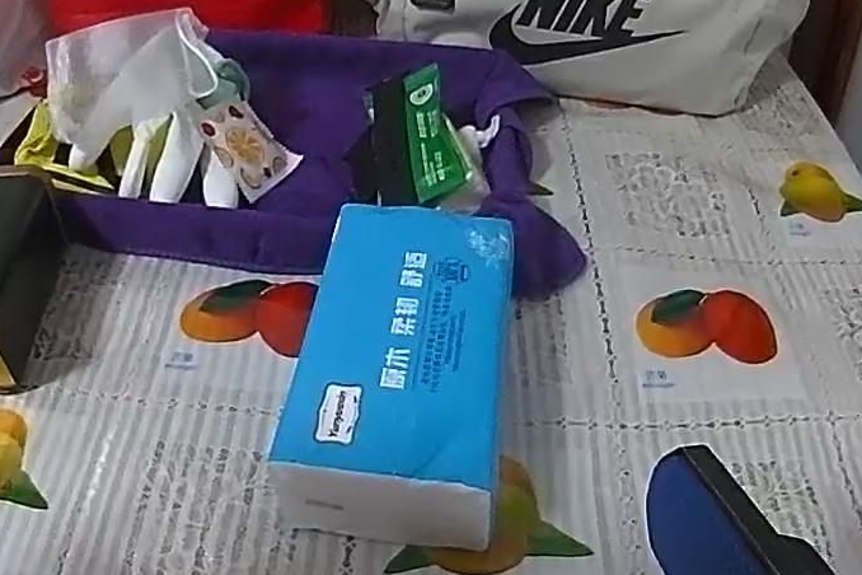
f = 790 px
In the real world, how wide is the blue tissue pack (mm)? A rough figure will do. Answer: 85
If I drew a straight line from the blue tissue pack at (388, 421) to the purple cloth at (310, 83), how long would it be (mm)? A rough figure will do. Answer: 343
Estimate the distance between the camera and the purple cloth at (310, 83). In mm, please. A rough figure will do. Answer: 586
